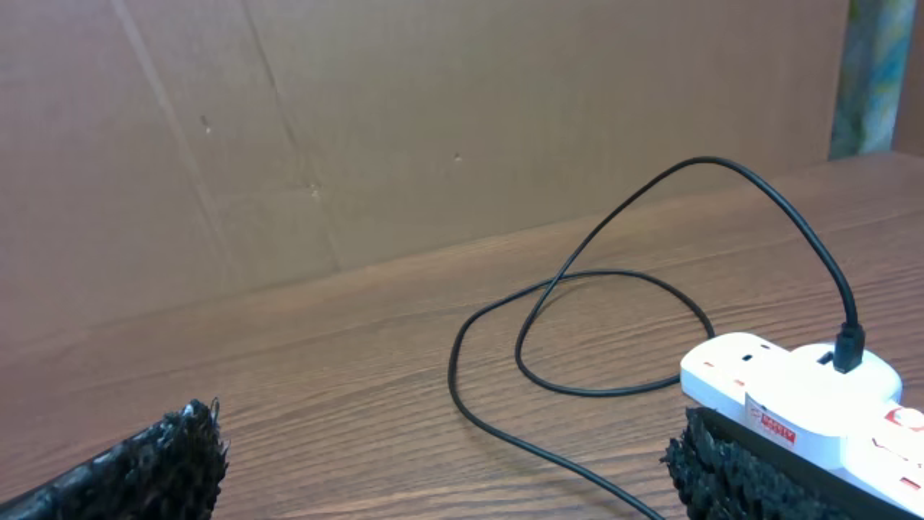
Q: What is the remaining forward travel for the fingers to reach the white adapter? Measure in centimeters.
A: About 10.4 centimetres
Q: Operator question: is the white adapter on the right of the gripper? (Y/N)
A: Y
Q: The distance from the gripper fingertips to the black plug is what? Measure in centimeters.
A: About 24.3 centimetres
